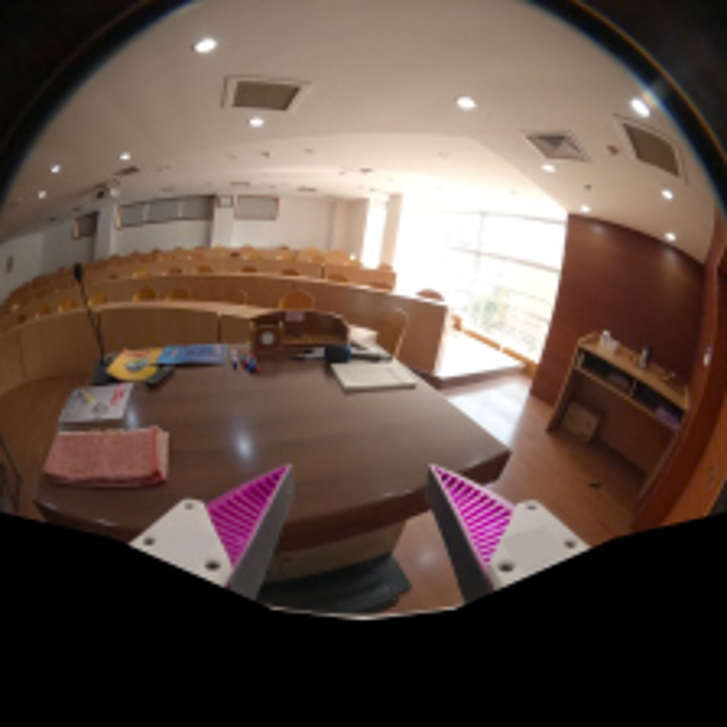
Prompt: how far is the spot at <361, 189> from the spot at <384, 225> in real life
Give it in m.
Response: I'd say 1.22 m.

Prompt: Is the spot at <361, 189> out past 2 m from the camera? Yes or no?
Response: yes

Prompt: Is the spot at <384, 225> more remote from the camera than the spot at <280, 585>? Yes or no?
Response: yes

Prompt: Compute the depth of the spot at <413, 215> in camera coordinates. Give it in m.
Response: The depth is 5.56 m.

